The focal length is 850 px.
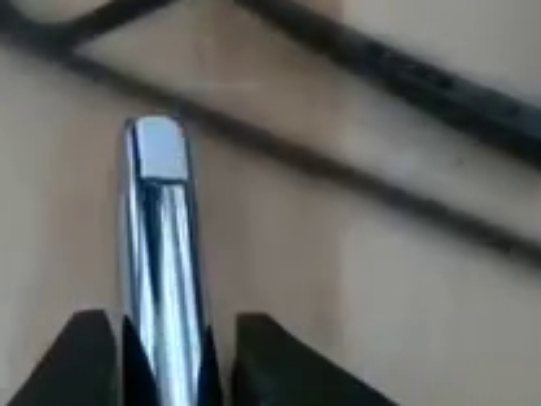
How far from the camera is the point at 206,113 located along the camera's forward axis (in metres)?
0.119

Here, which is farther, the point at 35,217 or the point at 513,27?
the point at 513,27

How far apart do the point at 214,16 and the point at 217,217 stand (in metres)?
0.035

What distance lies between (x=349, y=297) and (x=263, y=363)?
0.065 feet

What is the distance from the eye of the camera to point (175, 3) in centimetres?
12.9

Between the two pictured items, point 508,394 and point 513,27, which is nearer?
point 508,394

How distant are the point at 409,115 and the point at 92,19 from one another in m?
0.048

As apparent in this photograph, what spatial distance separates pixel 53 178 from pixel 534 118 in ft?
0.213

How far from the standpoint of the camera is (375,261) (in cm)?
11.1

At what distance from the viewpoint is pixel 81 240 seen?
105 mm

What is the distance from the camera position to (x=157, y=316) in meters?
0.095

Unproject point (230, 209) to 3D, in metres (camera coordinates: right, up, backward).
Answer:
(-0.006, -0.001, -0.111)

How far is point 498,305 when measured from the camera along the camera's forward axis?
110mm

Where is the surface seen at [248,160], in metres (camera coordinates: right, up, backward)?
(-0.004, 0.006, -0.116)

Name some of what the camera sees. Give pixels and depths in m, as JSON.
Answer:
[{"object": "chrome tool shaft", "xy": [157, 342], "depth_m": 0.093}]

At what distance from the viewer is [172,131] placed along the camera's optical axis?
4.28 inches

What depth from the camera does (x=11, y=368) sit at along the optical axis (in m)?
0.097
